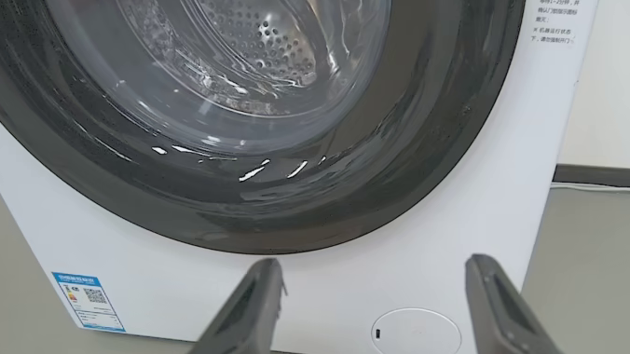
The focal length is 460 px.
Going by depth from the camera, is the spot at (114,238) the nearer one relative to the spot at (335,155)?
No

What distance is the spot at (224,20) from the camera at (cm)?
About 42.1 centimetres

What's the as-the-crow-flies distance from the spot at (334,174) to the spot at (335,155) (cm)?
About 1.8 centimetres

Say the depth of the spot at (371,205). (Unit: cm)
About 41.6 centimetres

